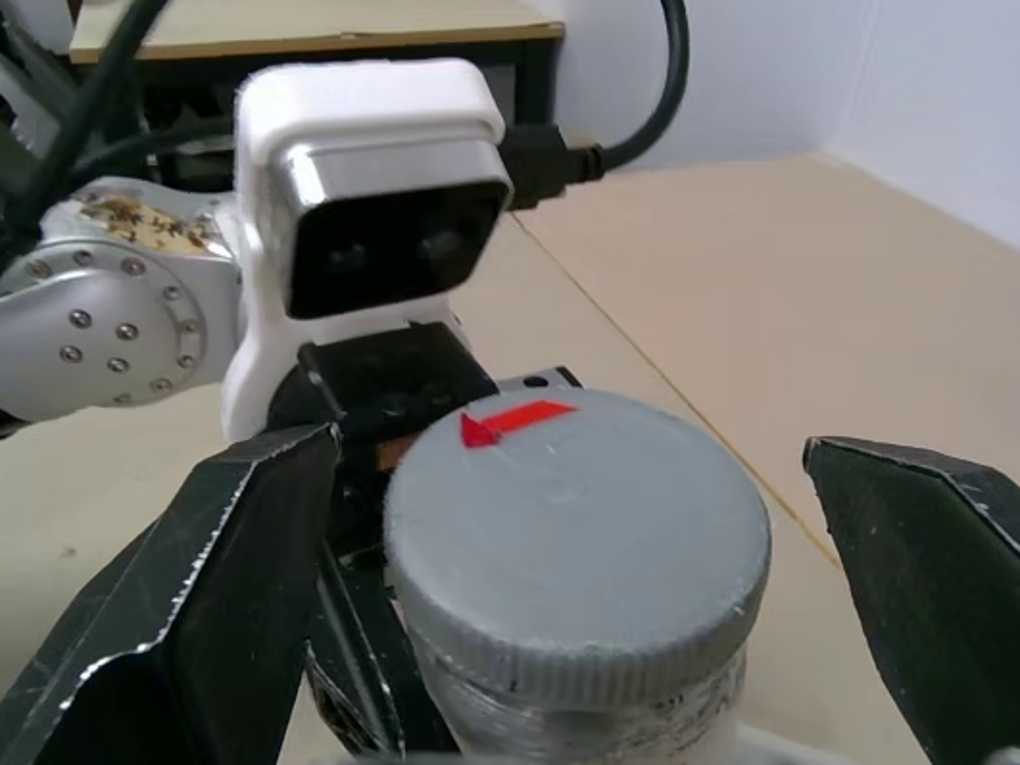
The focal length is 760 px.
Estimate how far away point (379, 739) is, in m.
0.125
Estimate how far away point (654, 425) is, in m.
0.106
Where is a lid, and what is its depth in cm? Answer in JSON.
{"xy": [577, 542], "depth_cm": 8.8}
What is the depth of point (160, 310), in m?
0.210
